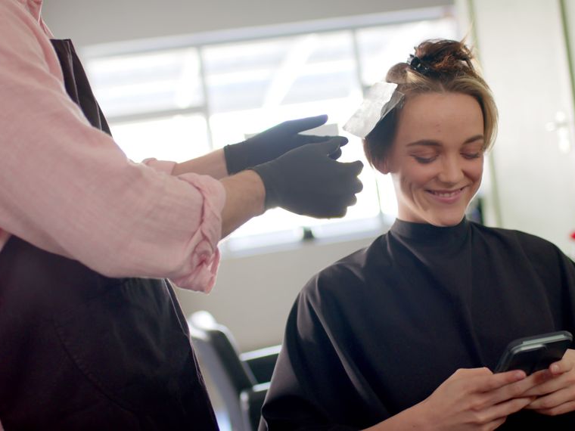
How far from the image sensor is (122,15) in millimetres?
5352

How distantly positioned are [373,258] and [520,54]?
3.17 m

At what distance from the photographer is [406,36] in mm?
5978

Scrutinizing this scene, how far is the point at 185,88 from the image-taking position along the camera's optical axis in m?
5.79

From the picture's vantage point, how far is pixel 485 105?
1.58 metres

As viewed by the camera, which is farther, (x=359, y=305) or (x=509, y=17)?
(x=509, y=17)

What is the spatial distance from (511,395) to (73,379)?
734mm

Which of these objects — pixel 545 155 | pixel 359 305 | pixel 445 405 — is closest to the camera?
pixel 445 405

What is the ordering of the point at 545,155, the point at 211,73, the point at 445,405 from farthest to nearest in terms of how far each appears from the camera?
the point at 211,73 → the point at 545,155 → the point at 445,405

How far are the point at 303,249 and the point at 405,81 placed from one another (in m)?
4.06

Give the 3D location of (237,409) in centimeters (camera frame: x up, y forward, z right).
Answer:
(-76, 267, -19)

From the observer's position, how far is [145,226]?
84 cm

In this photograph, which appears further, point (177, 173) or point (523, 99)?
point (523, 99)

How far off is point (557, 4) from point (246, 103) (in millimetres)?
2826

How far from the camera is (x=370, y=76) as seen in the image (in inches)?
234

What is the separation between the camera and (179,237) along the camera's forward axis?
2.83 feet

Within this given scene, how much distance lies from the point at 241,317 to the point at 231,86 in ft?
6.41

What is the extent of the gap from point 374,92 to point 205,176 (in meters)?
0.71

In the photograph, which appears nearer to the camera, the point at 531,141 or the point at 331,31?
the point at 531,141

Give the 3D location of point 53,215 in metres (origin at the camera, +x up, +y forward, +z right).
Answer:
(0.00, 0.83, -0.28)

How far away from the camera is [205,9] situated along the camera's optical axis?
5413mm

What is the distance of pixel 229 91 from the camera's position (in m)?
5.78

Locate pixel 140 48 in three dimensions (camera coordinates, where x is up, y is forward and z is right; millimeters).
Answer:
(1354, 5557, -1190)
